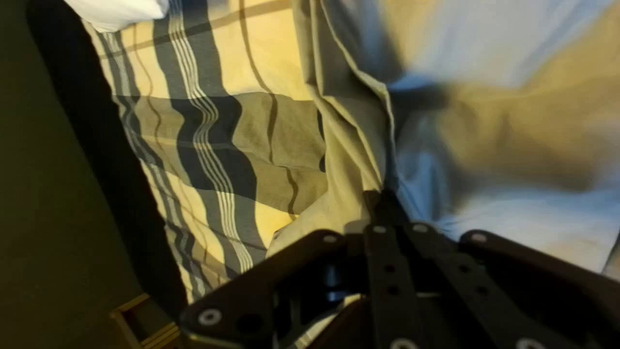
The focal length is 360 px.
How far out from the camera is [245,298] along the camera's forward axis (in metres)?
0.091

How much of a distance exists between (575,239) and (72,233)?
212.6 cm

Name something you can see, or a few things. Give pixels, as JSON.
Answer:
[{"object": "cloth", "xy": [356, 146]}]

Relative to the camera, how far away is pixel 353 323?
0.086m

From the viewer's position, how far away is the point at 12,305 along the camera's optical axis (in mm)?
1647

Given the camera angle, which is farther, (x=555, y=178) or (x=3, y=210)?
(x=3, y=210)

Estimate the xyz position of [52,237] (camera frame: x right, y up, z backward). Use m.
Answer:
(-1.282, -0.302, -1.750)

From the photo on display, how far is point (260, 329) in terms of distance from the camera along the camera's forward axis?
8.7cm

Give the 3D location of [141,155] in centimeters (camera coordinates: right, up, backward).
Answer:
(-37.4, 4.5, -77.4)

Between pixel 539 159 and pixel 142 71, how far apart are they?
56.0cm

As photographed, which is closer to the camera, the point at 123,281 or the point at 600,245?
the point at 600,245

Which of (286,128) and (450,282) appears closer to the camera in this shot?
(450,282)

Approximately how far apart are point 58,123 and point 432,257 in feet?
7.170

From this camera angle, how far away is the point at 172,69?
0.477 meters

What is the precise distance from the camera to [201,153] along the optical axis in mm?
514

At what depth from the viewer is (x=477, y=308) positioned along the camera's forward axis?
0.081 meters

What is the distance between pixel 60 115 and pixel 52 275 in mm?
800

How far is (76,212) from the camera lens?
182.0cm
